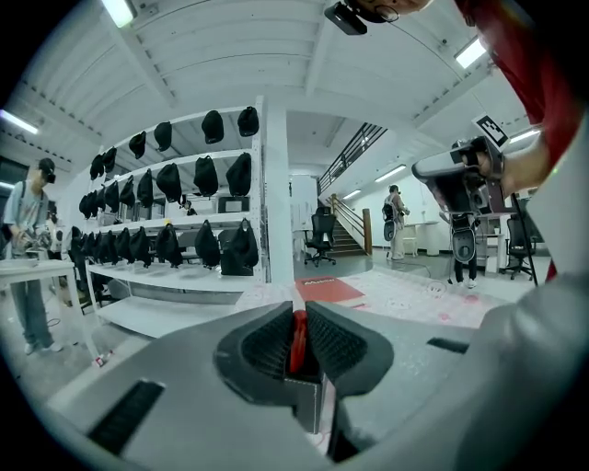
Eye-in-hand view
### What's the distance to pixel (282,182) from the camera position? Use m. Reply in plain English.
Estimated at 1.3 m.

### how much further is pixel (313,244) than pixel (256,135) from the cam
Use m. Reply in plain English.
Pixel (313,244) is 1.9 m farther back.

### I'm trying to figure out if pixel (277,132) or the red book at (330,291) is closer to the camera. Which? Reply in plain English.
The red book at (330,291), by the look of it.

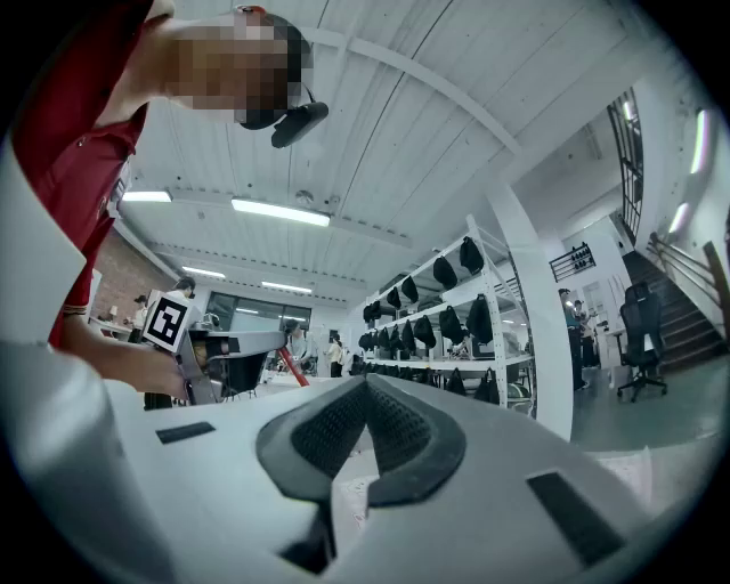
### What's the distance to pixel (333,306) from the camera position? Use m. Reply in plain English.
Estimated at 5.1 m.

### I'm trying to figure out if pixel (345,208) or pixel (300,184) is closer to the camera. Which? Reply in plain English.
Pixel (300,184), by the look of it.

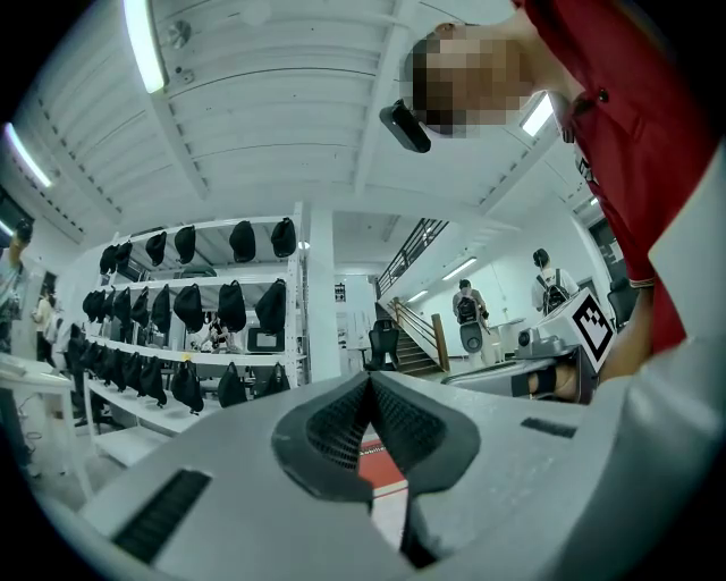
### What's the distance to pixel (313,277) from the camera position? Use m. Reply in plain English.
Estimated at 1.4 m.

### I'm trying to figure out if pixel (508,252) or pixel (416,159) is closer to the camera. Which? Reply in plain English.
Pixel (416,159), by the look of it.

